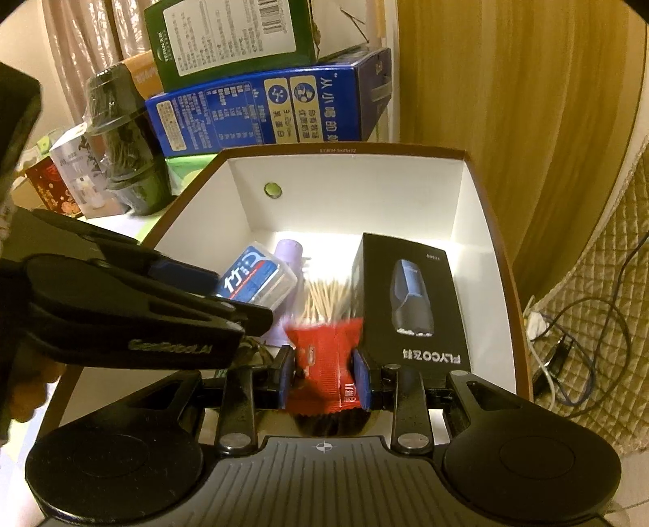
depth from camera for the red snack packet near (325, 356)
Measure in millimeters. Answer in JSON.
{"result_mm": 133}
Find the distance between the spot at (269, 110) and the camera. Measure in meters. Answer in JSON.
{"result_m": 0.276}
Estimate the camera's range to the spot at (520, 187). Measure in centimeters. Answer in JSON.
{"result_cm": 48.7}
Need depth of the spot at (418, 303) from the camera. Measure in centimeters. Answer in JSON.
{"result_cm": 21.3}
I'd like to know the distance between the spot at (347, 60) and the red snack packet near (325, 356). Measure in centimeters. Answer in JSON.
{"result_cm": 28.0}
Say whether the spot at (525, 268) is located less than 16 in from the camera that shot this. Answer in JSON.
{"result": false}
